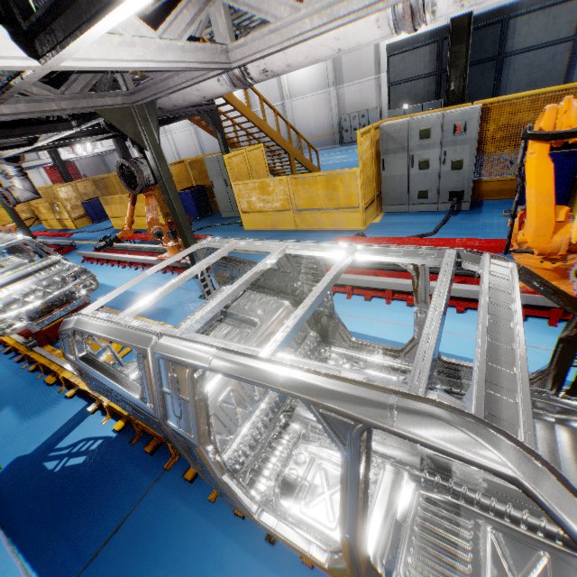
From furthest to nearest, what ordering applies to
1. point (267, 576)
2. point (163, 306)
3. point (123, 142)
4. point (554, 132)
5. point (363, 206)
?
point (123, 142), point (363, 206), point (163, 306), point (554, 132), point (267, 576)

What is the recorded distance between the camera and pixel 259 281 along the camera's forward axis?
11.0ft

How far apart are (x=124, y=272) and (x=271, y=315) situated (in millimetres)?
6876

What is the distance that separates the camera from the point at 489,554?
1.72 meters

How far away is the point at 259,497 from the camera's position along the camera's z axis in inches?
85.4

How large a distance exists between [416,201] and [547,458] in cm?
665

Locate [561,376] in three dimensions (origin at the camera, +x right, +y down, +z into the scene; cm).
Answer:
(206, 66, 218)

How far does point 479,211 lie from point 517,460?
7.51 meters

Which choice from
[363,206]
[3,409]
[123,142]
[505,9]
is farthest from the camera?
[123,142]

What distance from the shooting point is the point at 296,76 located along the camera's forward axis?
2298 centimetres

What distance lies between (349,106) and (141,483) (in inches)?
1018

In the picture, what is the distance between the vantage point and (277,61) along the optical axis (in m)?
3.22

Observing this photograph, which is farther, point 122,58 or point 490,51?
point 490,51

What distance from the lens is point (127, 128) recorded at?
4258 mm

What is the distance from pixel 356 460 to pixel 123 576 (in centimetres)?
250

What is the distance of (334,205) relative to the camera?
24.3ft

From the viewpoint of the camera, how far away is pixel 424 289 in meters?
2.27

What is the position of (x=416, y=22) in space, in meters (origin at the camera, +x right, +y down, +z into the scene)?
(1.13, -2.36, 2.55)

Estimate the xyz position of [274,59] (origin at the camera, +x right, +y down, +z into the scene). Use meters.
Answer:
(-0.16, -2.54, 3.21)

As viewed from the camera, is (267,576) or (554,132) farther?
(554,132)

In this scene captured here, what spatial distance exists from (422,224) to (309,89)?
70.9 feet

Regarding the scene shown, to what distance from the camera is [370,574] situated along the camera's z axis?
141cm

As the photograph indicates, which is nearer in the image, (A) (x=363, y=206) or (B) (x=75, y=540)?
(B) (x=75, y=540)
